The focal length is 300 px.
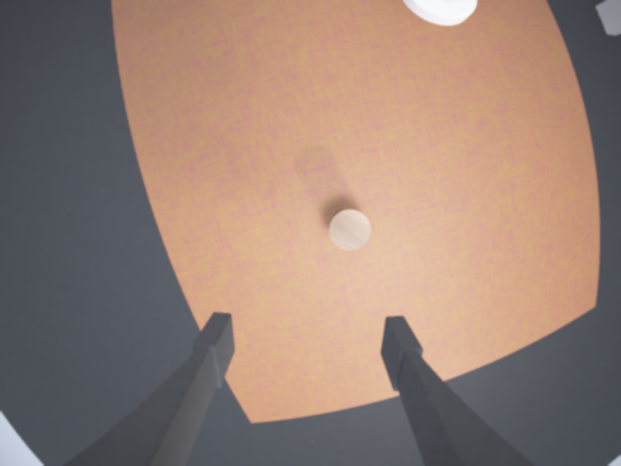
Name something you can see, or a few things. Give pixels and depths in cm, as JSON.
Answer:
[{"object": "cylinder", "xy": [348, 228], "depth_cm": 26.4}]

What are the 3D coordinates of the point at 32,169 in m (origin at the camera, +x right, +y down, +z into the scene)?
(-1.479, -0.338, 1.051)

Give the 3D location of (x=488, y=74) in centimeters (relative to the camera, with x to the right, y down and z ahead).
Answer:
(19.8, -17.6, 25.3)

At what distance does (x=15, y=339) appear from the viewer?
132.3cm

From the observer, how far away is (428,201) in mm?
287

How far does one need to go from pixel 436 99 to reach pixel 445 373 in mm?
332

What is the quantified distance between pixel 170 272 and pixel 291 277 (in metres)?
0.995

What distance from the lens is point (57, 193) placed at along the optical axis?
1.073 metres

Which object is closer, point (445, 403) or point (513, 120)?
point (445, 403)

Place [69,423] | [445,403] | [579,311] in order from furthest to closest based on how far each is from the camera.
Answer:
[69,423], [579,311], [445,403]

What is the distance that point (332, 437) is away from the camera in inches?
50.70

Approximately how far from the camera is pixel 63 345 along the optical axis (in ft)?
4.166

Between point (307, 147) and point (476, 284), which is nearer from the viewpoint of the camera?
point (307, 147)

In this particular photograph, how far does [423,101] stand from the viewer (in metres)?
0.266

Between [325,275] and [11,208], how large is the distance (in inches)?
77.55

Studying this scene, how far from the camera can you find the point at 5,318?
1.291 metres

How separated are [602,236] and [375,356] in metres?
1.609

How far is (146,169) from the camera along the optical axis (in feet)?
0.953
